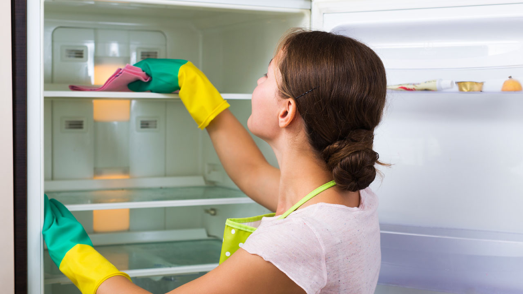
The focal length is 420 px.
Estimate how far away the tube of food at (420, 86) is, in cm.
114.2
